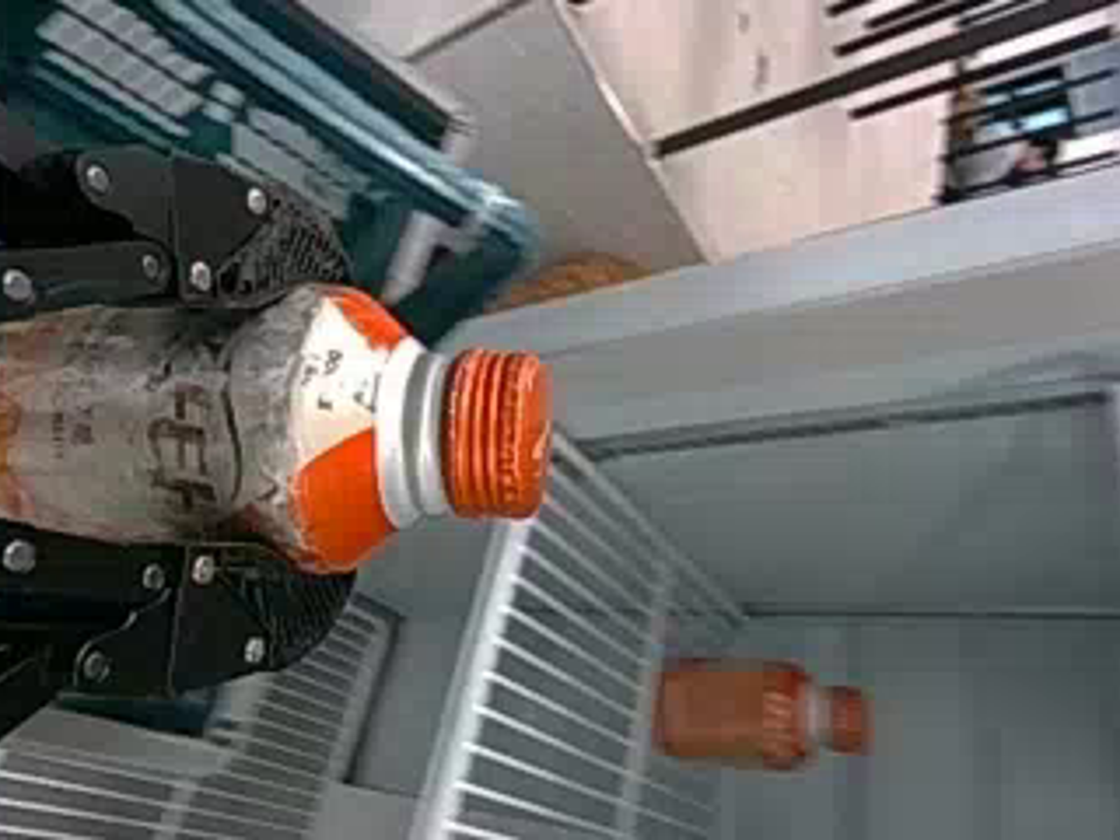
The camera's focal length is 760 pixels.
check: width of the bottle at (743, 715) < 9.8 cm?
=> yes
